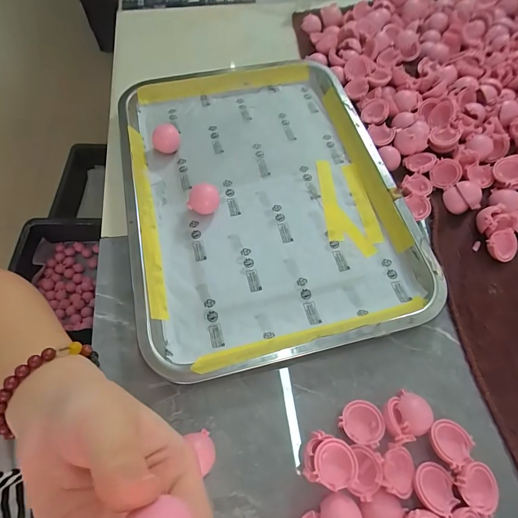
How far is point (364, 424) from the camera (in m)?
0.238
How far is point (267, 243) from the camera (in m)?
0.329
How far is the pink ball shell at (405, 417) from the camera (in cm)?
24.8
